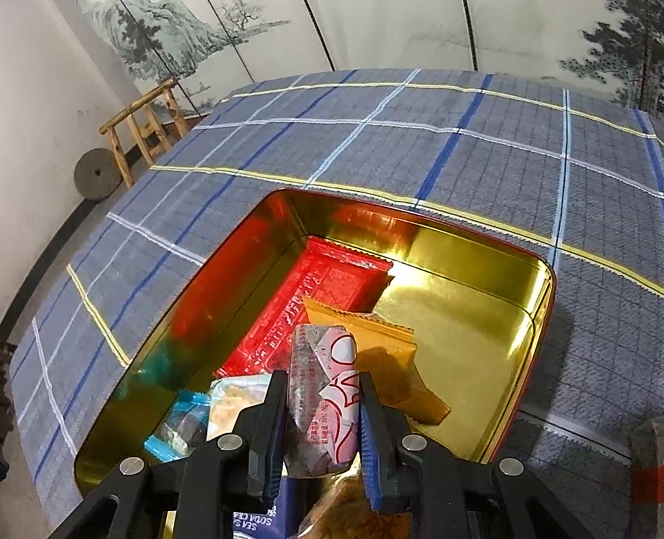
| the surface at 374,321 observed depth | 13.6 cm |
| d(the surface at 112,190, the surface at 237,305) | 300.2 cm |
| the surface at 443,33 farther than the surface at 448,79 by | 35.0 cm |
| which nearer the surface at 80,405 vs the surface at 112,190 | the surface at 80,405 |
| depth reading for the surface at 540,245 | 17.9 cm |
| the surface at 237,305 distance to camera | 21.1 cm |
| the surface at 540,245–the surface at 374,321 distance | 13.0 cm |
